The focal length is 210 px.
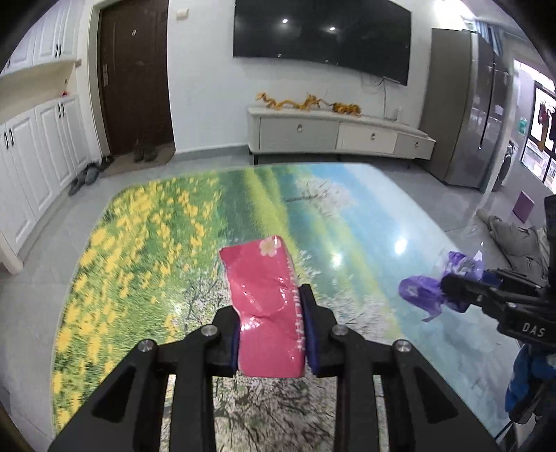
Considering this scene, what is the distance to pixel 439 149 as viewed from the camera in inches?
62.45

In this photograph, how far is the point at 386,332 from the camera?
0.17m

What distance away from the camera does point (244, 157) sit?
5.418 feet

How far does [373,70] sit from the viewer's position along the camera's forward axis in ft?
4.21

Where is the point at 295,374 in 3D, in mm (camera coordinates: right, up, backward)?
(8, -57, -73)

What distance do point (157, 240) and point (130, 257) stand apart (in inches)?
1.78

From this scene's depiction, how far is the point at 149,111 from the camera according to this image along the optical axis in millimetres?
1677

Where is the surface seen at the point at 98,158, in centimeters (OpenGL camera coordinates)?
(-191.8, 82.5, -161.1)

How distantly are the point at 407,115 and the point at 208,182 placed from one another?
7.541 ft

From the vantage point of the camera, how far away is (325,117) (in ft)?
4.35

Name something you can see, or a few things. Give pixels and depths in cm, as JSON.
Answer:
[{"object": "glossy landscape-printed table", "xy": [146, 278], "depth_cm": 20.9}, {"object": "pink plastic tissue pack", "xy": [264, 296], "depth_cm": 9.8}]

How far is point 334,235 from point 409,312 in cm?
13.8

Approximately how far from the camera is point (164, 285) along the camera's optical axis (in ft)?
0.67

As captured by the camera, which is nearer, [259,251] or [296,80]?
[259,251]

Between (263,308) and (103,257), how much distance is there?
268 mm

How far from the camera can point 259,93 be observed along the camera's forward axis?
1244mm

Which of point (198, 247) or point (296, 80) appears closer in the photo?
point (198, 247)

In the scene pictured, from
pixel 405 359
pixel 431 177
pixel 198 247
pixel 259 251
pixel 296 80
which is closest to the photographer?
pixel 405 359
